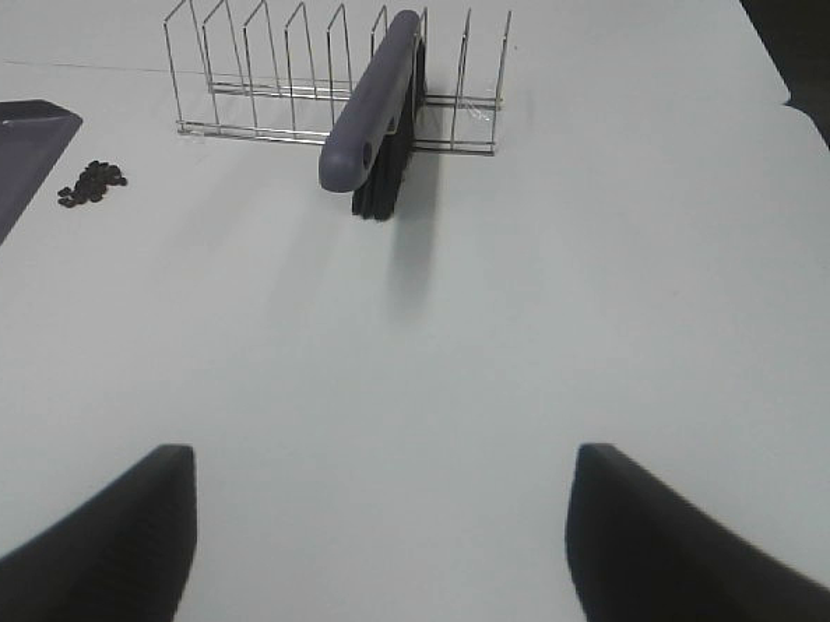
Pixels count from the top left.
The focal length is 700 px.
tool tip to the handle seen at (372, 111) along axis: 36.4 cm
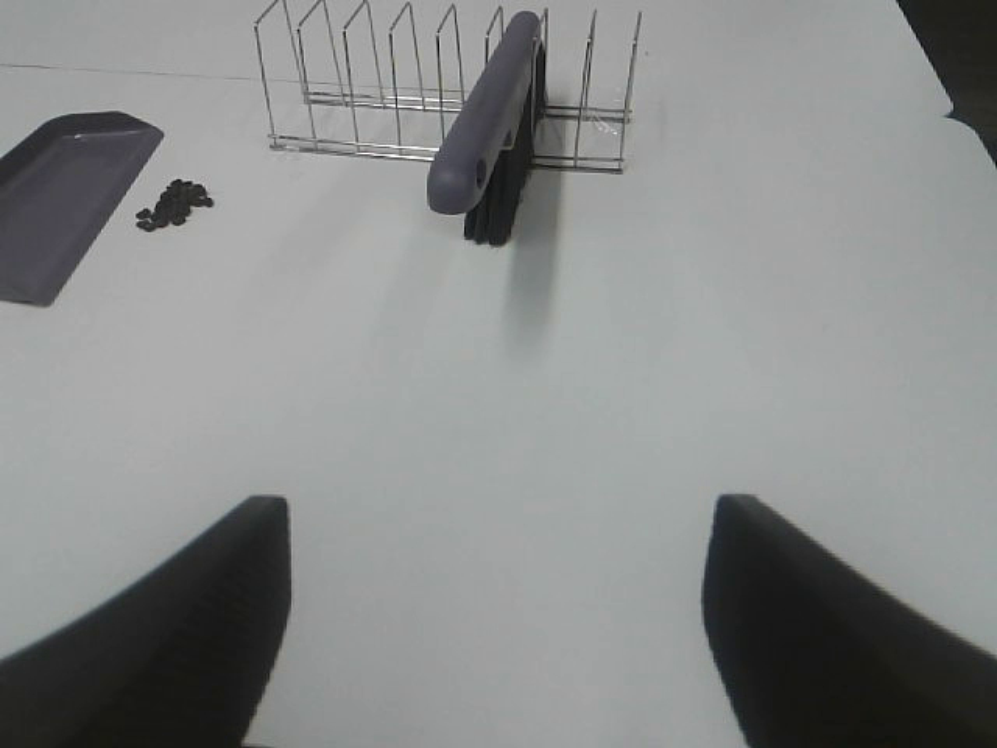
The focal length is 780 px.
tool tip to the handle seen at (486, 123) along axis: 36.4 cm
